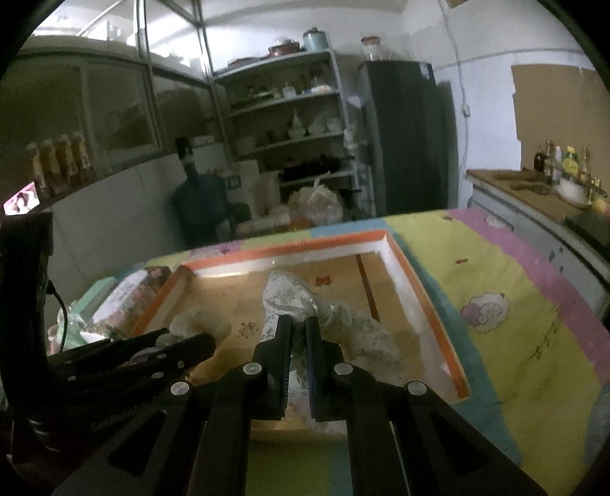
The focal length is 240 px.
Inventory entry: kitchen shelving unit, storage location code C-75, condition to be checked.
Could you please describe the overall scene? A dark gripper reaches over a table with a colourful covering, on which an orange-edged board holds a crumpled cloth. Behind it are open shelves with kitchenware, a tall dark cabinet or refrigerator, and a counter with bottles on the right. Windows with metal frames line the left side of the room.
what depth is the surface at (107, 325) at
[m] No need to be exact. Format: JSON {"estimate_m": 0.19}
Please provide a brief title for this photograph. Robotic Gripper in a Kitchen
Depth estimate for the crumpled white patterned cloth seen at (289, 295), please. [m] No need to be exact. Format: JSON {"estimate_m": 0.14}
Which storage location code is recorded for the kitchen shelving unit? The recorded storage location code is C-75.
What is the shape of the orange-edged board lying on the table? Rectangular
